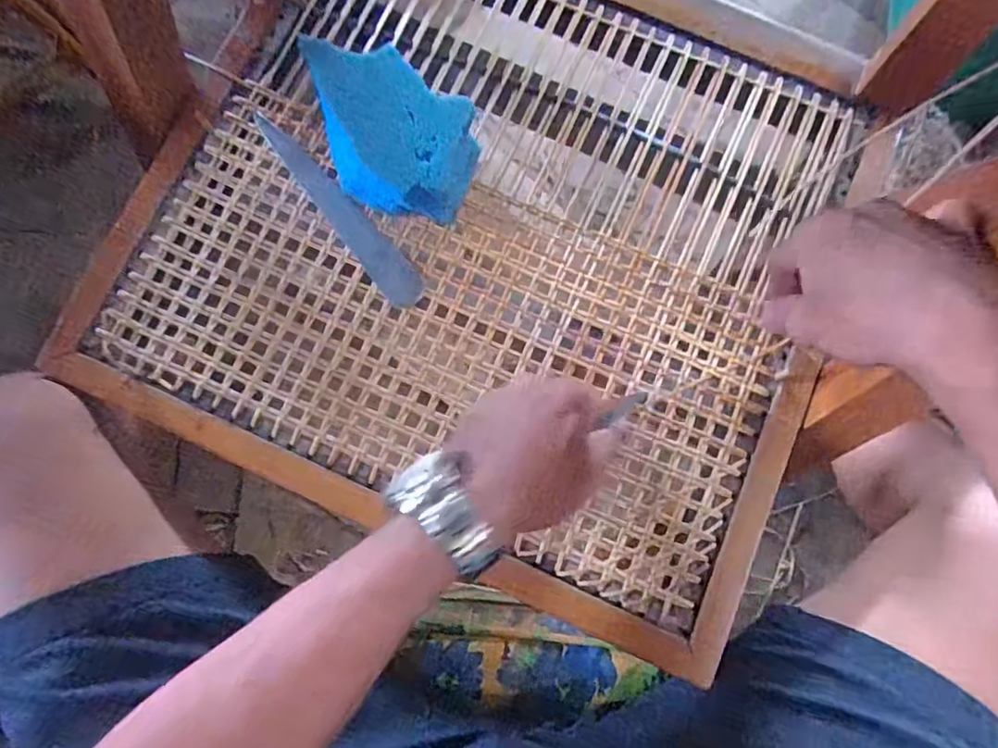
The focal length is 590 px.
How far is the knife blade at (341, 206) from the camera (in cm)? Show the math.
Opposite edges: (254, 113), (416, 303)
True span: about 18.1 cm
Span in pixels = sqrt((416 - 254)^2 + (303 - 113)^2) = 250 px
Distance from the camera = focal length * true span / span in pixels = 590 * 18.1 / 250 = 42.7 cm
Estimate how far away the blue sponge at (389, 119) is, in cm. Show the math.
Opposite edges: (389, 45), (389, 214)
True span: about 11.6 cm
Span in pixels = 214 - 45 = 169 px
Distance from the camera = focal length * true span / span in pixels = 590 * 11.6 / 169 = 40.5 cm
